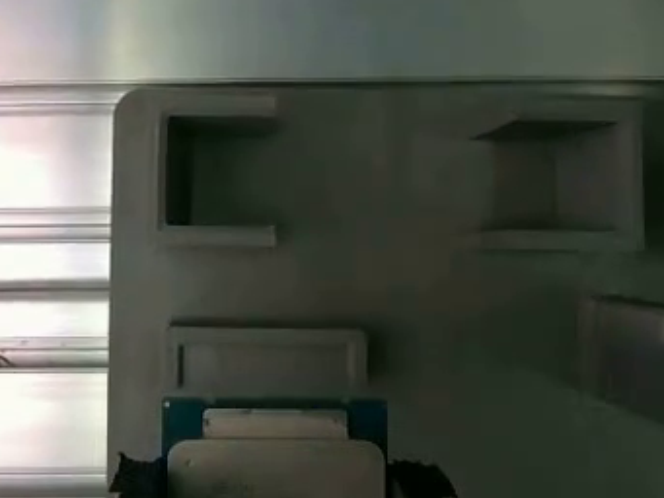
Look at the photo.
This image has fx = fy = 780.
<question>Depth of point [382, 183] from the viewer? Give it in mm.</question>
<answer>238 millimetres</answer>
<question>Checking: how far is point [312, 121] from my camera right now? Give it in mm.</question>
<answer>235 millimetres</answer>
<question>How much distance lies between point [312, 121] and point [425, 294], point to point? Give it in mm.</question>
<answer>63 millimetres</answer>
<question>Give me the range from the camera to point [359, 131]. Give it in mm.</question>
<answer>237 millimetres</answer>
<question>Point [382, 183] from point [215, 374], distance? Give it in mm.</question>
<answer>76 millimetres</answer>
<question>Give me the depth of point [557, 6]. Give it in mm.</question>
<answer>249 millimetres</answer>
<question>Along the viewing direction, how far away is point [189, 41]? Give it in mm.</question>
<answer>234 millimetres</answer>
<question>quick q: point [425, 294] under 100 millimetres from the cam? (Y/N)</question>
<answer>N</answer>
